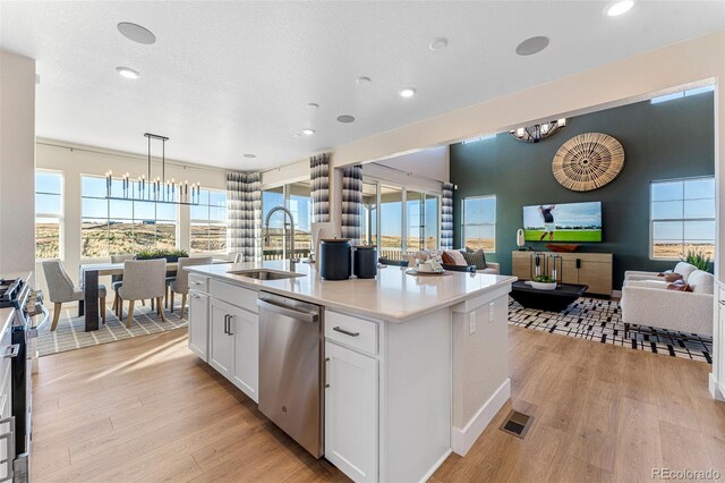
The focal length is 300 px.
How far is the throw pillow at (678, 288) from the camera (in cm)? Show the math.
Edge pixels: (666, 287), (691, 287)
True size ≈ 27.0 cm
Size in the image = 691 - 666 = 25 px
Distance = focal length · true size / size in the image = 300 · 27.0 / 25 = 324.0 cm
